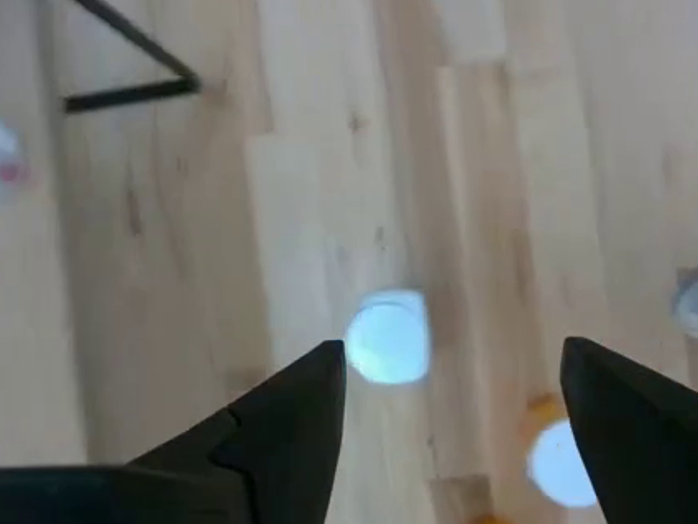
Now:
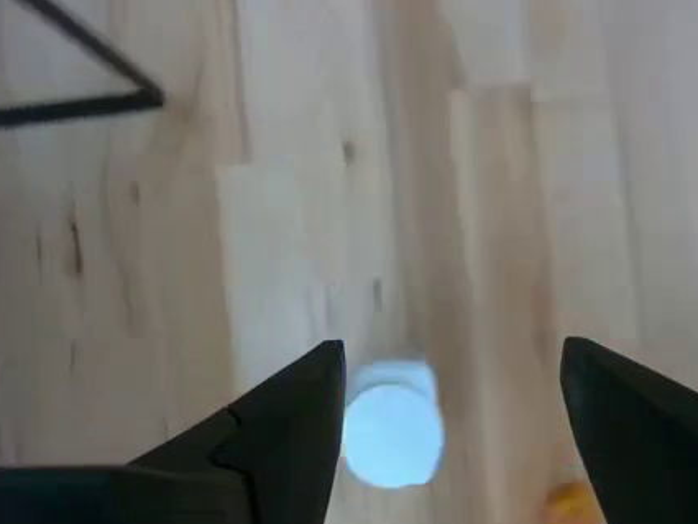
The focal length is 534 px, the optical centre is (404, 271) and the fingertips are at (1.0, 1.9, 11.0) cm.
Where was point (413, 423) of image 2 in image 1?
[408, 338]
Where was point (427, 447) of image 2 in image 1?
[419, 353]
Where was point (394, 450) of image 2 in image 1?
[392, 354]
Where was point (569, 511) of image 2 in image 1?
[541, 415]
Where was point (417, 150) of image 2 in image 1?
[412, 119]
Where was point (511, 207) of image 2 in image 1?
[493, 164]
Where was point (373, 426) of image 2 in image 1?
[376, 337]
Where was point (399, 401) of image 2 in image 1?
[395, 317]
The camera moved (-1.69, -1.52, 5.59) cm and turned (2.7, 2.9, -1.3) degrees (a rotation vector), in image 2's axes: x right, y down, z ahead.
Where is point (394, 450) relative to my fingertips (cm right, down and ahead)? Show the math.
Same point in image 1: (392, 354)
Lens distortion: small
Corrected for the turn = (392, 354) rotated by (-2.7, -2.9, 1.3) degrees = (362, 380)
Shift in y = 380 - 450 = -70 px
Pixels from centre = 380 - 271 = 109 px
Depth = (focal length * move down - pixels from centre * move ahead) / shift = (534 * (-1.52) - 109 * 5.59) / (-70) = (-811.68 - 609.31) / (-70) = -1420.99 / (-70) = 20.3 cm
Right of the camera = (x - centre x) * depth / focal length = (394 - 404) * 20.3 / 534 = -0.4 cm
Down from the camera = (y - centre y) * depth / focal length = (450 - 271) * 20.3 / 534 = 6.8 cm
From the fingertips = (right, down, depth) - fingertips = (-0.4, 6.8, 20.3) - (1.0, 1.9, 11.0) = (-1.4, 4.9, 9.3) cm
Between the fingers? no
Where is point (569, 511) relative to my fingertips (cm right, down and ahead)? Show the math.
Same point in image 1: (541, 415)
Lens distortion: small
Corrected for the turn = (541, 415) rotated by (-2.7, -2.9, 1.3) degrees = (511, 443)
Shift in y = 443 - 511 = -68 px
Pixels from centre = 443 - 271 = 172 px
Depth = (focal length * move down - pixels from centre * move ahead) / shift = (534 * (-1.52) - 172 * 5.59) / (-68) = (-811.68 - 961.48) / (-68) = -1773.16 / (-68) = 26.1 cm
Right of the camera = (x - centre x) * depth / focal length = (569 - 404) * 26.1 / 534 = 8.1 cm
Down from the camera = (y - centre y) * depth / focal length = (511 - 271) * 26.1 / 534 = 11.7 cm
From the fingertips = (right, down, depth) - fingertips = (8.1, 11.7, 26.1) - (1.0, 1.9, 11.0) = (7.1, 9.8, 15.1) cm
Between the fingers? no
